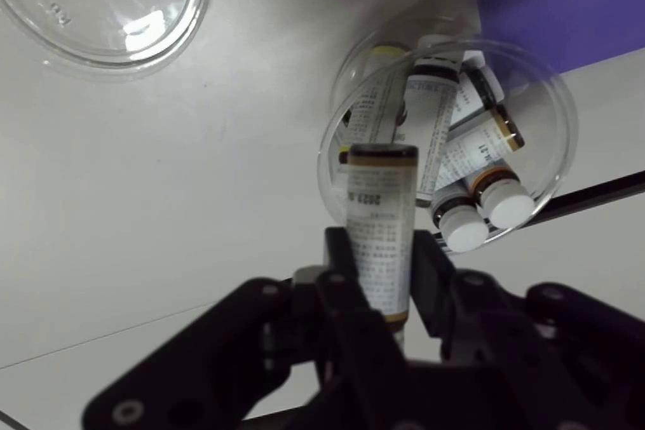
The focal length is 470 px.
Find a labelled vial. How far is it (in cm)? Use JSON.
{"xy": [380, 221], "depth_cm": 15.5}
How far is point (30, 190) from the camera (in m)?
0.31
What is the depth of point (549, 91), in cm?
27.2
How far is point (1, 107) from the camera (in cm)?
27.4
